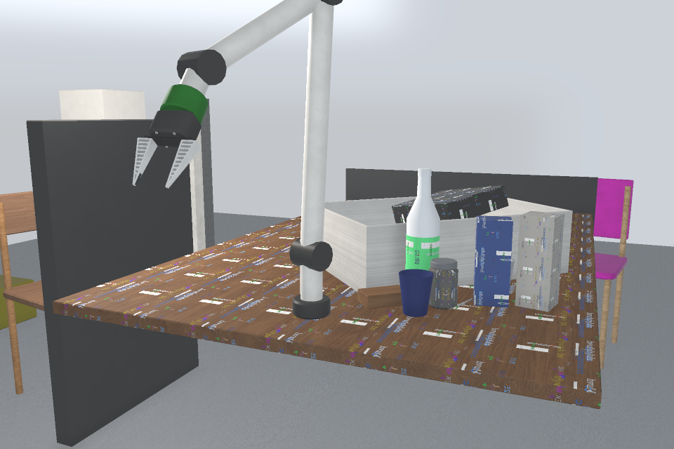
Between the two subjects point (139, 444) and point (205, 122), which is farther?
point (205, 122)

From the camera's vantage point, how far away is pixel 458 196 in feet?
5.083

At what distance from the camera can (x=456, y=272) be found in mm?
1263

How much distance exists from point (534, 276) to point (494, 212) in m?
0.610

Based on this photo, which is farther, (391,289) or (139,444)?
(139,444)

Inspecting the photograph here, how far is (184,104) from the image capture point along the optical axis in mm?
980

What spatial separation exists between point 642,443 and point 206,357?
190.0 cm

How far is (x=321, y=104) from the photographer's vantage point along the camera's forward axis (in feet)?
3.807

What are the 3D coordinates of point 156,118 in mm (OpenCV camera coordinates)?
(-306, -180, 984)

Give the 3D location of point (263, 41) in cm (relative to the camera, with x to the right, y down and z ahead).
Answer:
(-13.8, -34.4, 109.5)

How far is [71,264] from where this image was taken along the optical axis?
2.010 metres

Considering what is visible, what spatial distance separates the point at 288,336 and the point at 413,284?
281mm

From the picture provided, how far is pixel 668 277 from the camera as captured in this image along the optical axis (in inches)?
167.95

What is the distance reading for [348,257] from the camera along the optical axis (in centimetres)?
143.9

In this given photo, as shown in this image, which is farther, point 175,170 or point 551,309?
point 551,309

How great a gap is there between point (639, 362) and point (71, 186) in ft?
8.577

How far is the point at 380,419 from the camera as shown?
7.433 feet
